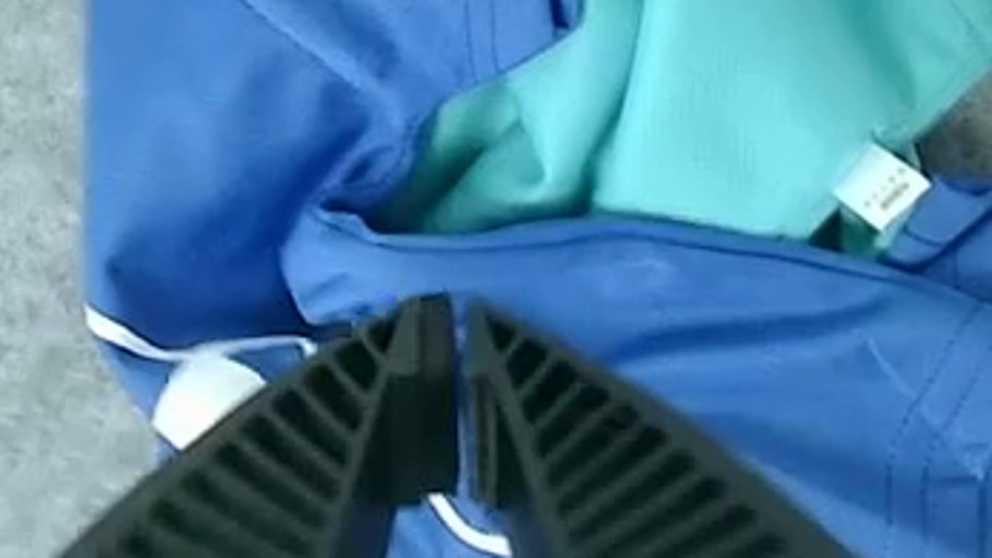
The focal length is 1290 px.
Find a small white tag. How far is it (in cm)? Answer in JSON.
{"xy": [881, 187], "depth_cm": 25.6}
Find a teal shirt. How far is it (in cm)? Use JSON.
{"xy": [793, 1], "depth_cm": 25.2}
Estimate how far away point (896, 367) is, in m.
0.25
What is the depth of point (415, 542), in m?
0.25
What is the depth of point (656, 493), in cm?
10.2
